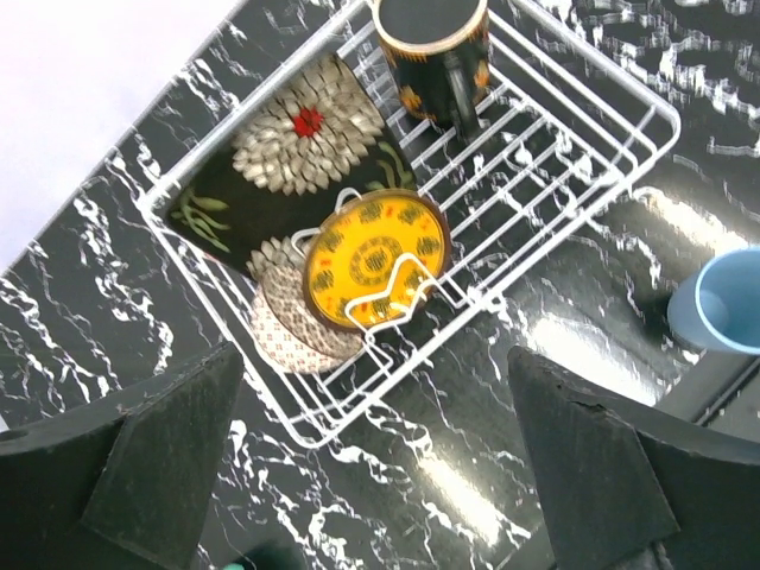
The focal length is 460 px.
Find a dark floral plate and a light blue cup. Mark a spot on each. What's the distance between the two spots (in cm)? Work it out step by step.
Dark floral plate: at (317, 141), depth ≈ 40.9 cm
Light blue cup: at (714, 309), depth ≈ 42.4 cm
Gap across the image ≈ 39.4 cm
Depth gap = 42.4 − 40.9 = 1.5 cm
Distance = √(gap across the image² + depth gap²) = √(39.4² + 1.5²) = 39.4 cm
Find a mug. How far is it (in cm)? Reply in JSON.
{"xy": [434, 40], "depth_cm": 39.9}
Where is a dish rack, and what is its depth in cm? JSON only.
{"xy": [602, 130], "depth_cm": 48.2}
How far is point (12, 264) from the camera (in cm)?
65.1
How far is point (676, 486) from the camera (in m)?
0.066
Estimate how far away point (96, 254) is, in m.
0.618
